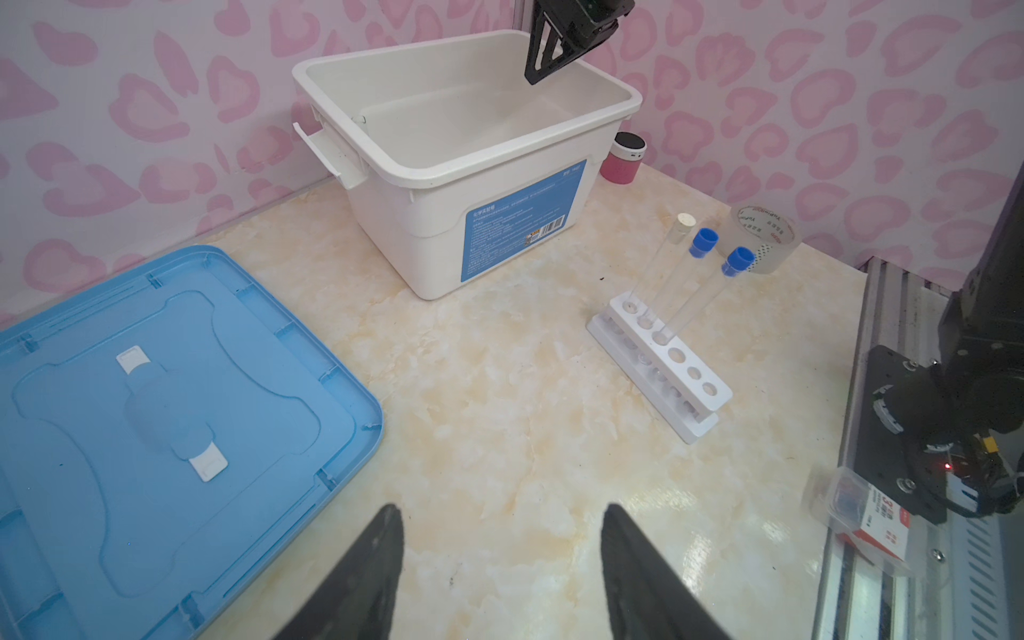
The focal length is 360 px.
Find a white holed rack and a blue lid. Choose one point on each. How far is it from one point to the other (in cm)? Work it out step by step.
White holed rack: at (680, 385), depth ~ 34.0 cm
Blue lid: at (168, 378), depth ~ 33.3 cm
Difference across the image ~ 48.1 cm
Depth difference = 34.0 - 33.3 = 0.7 cm
Distance = sqrt(difference across the image**2 + depth difference**2) = sqrt(48.1**2 + 0.7**2) = 48.1 cm
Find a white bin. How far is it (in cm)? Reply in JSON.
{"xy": [446, 145], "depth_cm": 52.6}
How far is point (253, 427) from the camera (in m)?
0.32
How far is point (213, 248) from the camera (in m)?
0.42
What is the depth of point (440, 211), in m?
0.32
